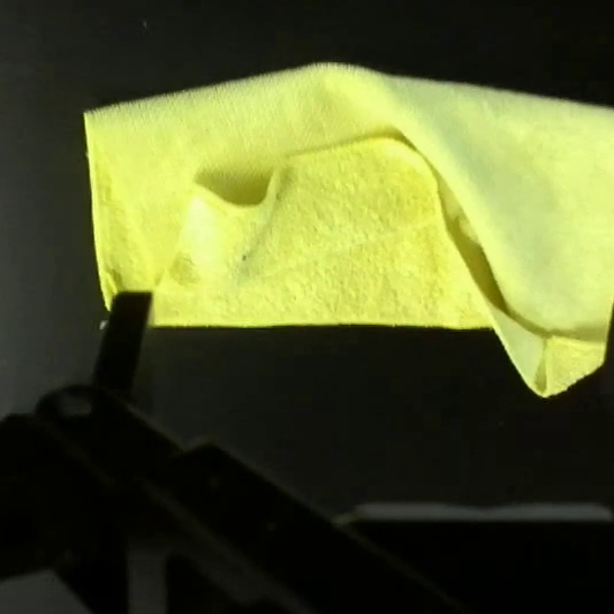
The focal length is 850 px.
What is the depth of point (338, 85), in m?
0.445
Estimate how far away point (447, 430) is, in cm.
53.5
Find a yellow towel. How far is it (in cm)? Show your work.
Position in the image: (325, 192)
Opposite edges: (384, 324), (428, 80)
Apparent size = sqrt((428 - 384)^2 + (324 - 80)^2) = 248 px
Actual size ≈ 14.6 cm
Distance = focal length * actual size / apparent size = 850 * 14.6 / 248 = 50.0 cm
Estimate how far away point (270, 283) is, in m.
0.481
